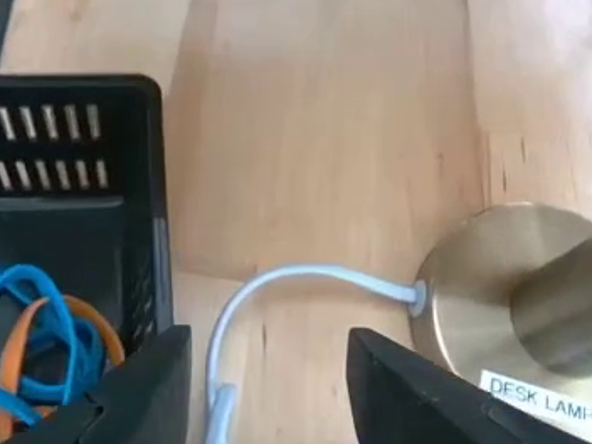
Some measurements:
- Determine whether pixel (332, 133) is positioned at a distance of less than 50 cm from the camera.
- Yes.
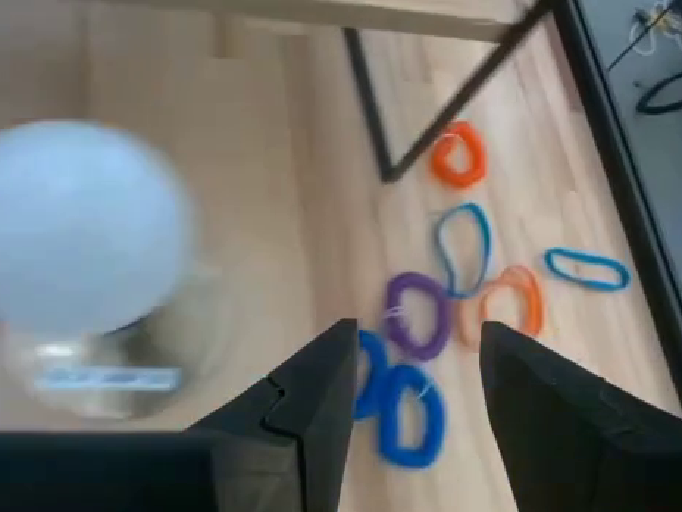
- Determine whether pixel (644, 59) is positioned at a distance of less than 100 cm from the camera.
- No.
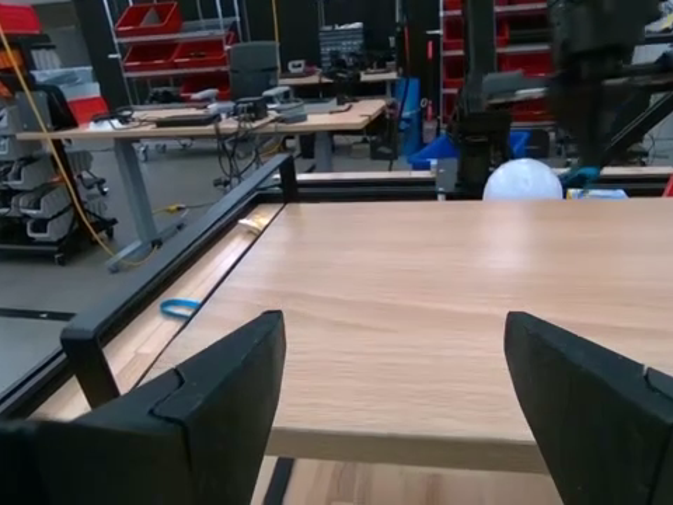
- Determine whether pixel (340, 76) is positioned at a distance of less than 200 cm from the camera.
- No.
